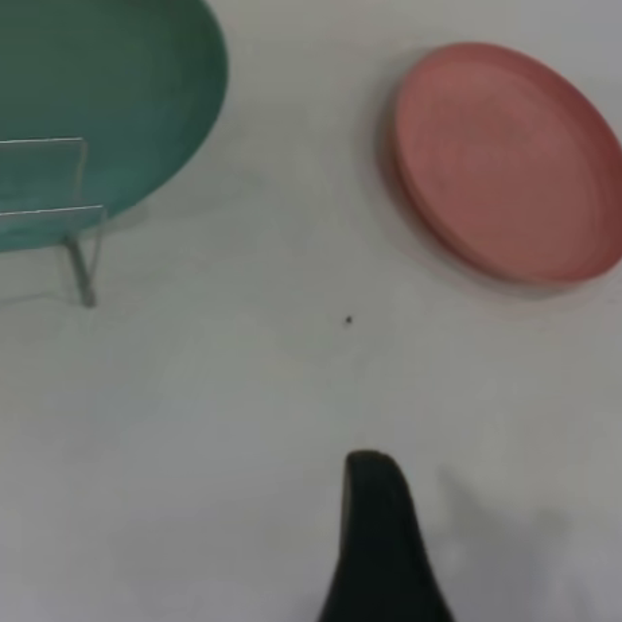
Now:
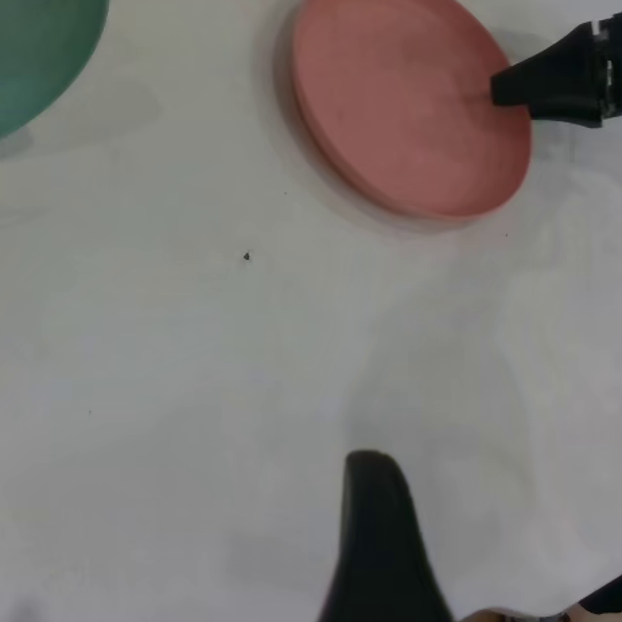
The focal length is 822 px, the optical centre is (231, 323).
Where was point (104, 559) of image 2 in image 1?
[209, 613]
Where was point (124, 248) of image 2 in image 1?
[231, 312]
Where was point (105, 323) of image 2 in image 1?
[213, 383]
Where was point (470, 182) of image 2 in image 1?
[576, 248]
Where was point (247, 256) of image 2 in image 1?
[348, 319]
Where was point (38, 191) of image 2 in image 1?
[153, 259]
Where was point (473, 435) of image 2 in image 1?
[585, 505]
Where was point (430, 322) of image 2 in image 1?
[537, 388]
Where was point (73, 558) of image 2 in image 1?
[180, 610]
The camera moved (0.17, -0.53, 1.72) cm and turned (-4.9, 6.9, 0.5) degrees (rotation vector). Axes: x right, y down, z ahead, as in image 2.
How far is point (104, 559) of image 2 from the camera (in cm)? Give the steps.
Same point in image 1: (209, 613)
Lens distortion: small
Without the rotation = (209, 613) rotated by (4.9, -6.9, -0.5) degrees = (113, 539)
Shift in y = 539 - 559 = -20 px
Pixels from centre = 539 - 323 = 216 px
Depth = (focal length * move down - pixels from centre * move ahead) / shift = (822 * (-0.53) - 216 * 1.72) / (-20) = (-435.66 - 371.52) / (-20) = -807.18 / (-20) = 40.4 cm
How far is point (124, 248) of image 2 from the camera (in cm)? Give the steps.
Same point in image 1: (231, 312)
Lens distortion: small
Without the rotation = (231, 312) rotated by (4.9, -6.9, -0.5) degrees = (131, 241)
Shift in x = 131 - 124 = 7 px, too small to triangulate
Estimated depth ≈ 45.7 cm
